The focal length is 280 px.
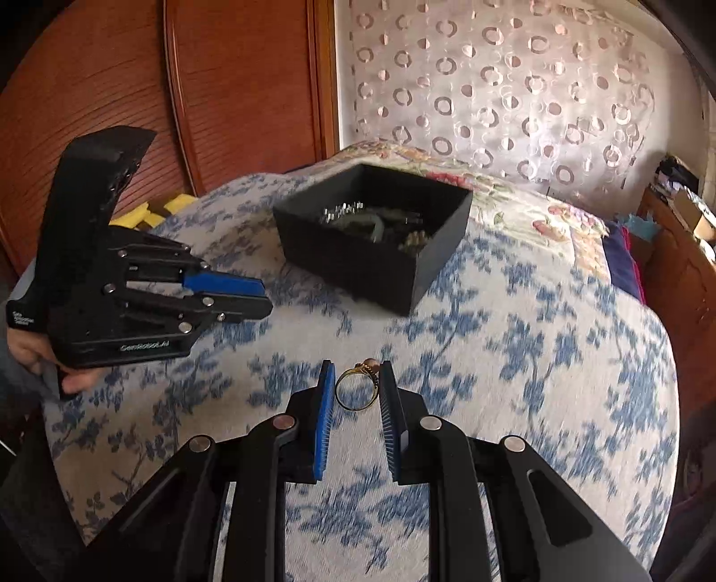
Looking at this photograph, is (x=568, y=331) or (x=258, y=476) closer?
(x=258, y=476)

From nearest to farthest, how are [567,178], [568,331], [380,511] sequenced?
[380,511] → [568,331] → [567,178]

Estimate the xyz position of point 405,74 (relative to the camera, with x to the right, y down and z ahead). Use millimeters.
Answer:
(355, -1656, 1484)

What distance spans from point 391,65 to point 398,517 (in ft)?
7.604

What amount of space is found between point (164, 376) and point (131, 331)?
88 mm

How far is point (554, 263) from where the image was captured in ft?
0.770

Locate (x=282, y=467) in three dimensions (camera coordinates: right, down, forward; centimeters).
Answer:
(-2.0, 4.6, 6.4)

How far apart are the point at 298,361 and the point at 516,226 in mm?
940

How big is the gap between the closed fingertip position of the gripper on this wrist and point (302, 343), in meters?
0.069

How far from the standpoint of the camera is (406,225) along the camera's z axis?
0.784ft

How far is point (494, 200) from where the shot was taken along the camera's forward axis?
3.159 feet

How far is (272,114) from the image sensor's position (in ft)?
3.044

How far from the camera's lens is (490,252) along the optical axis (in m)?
0.248

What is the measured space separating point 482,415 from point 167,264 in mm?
223

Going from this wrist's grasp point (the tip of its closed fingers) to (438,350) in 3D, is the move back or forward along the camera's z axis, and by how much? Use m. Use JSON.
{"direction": "forward", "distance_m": 0.048}

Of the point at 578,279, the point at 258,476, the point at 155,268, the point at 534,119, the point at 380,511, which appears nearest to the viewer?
the point at 258,476

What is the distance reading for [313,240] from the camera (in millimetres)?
202

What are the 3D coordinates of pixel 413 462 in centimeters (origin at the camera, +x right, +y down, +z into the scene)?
(1.7, 4.7, 7.0)

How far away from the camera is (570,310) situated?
191mm

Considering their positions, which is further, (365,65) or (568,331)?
(365,65)

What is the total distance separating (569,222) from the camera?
865mm

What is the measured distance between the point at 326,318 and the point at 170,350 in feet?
0.370

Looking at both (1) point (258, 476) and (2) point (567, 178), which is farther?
(2) point (567, 178)

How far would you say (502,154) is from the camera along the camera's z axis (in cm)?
154.8

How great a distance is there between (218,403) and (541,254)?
0.323m

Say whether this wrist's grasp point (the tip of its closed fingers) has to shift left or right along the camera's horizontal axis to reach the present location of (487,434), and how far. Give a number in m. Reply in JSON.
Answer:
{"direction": "right", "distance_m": 0.075}

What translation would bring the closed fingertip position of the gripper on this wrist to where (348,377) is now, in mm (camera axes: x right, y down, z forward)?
(-6, 10, 38)
